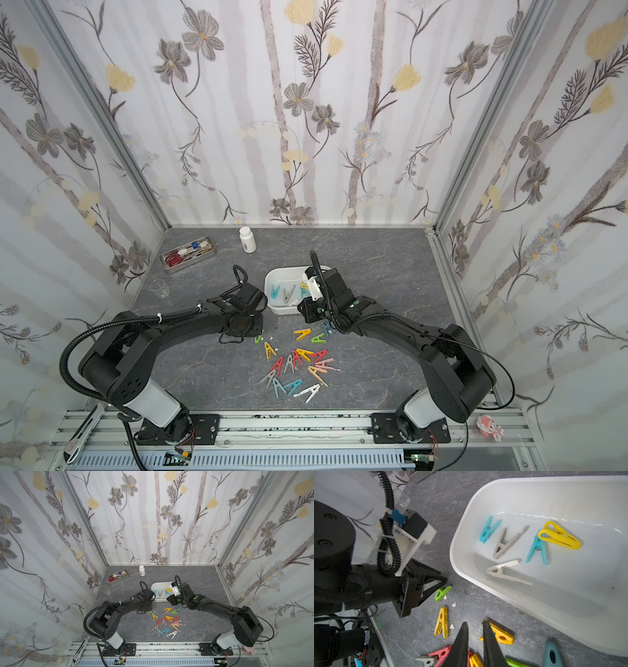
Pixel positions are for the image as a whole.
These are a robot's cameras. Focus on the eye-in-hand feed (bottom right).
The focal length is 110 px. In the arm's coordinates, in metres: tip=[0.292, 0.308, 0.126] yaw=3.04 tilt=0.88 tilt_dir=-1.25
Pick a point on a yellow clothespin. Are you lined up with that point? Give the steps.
Yellow clothespin: at (501, 636)
Where the gripper would land if it went straight down: (503, 617)
Offset right in the picture ≈ -0.004 m
Offset up in the picture ≈ -0.027 m
Picture right, in the arm's axes = (cos(yaw), sin(yaw)) = (cos(3.04), sin(3.04)) = (-0.995, 0.101)
Picture up, in the arm's axes = (-sin(yaw), cos(yaw)) = (-0.101, -0.995)
Move = offset right × picture right + offset up × picture up = -0.004 × (-0.995, 0.101) + (-0.027) × (-0.101, -0.995) = (0.007, 0.026) m
Target = tip + move = (0.292, 0.308) + (0.007, 0.026) = (0.299, 0.334) m
Distance to move = √(0.007² + 0.026²) = 0.027 m
Lined up (within 0.02 m)? 0.027 ≥ 0.02, so no
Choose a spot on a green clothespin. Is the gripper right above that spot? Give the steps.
Green clothespin: at (442, 593)
Where the gripper would land if it went straight down: (503, 617)
Offset right in the picture ≈ -0.128 m
Offset up in the picture ≈ 0.042 m
Picture right, in the arm's axes = (cos(yaw), sin(yaw)) = (cos(3.04), sin(3.04)) = (-0.995, 0.101)
Picture up, in the arm's axes = (-sin(yaw), cos(yaw)) = (-0.101, -0.995)
Move = offset right × picture right + offset up × picture up = -0.128 × (-0.995, 0.101) + 0.042 × (-0.101, -0.995) = (0.123, -0.055) m
Target = tip + move = (0.292, 0.308) + (0.123, -0.055) = (0.415, 0.253) m
Distance to move = √(0.123² + (-0.055)²) = 0.135 m
Lined up (within 0.02 m)? 0.135 ≥ 0.02, so no
